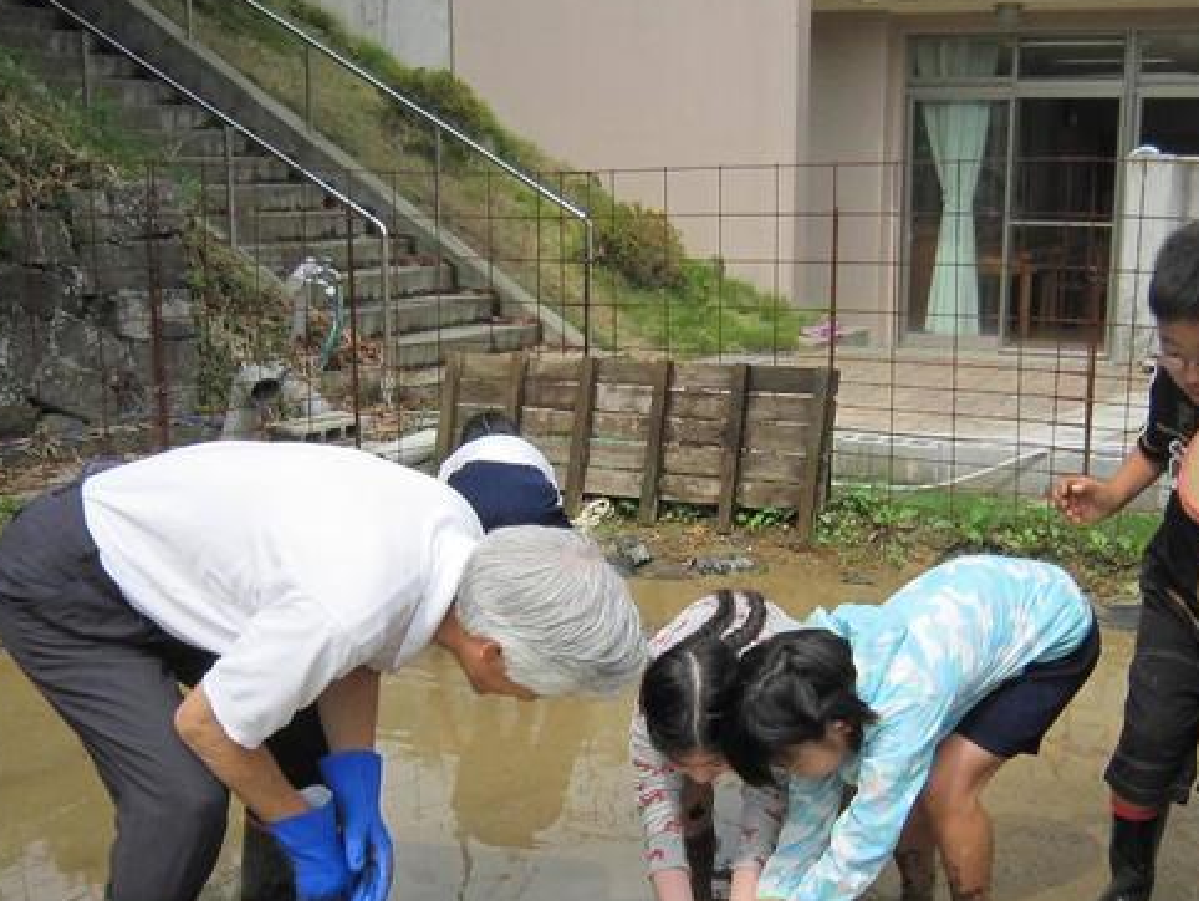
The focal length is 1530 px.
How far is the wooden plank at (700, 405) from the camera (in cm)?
637.5
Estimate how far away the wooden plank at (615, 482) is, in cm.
645.7
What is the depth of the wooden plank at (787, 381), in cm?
628.9
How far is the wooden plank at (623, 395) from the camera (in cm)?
650.4
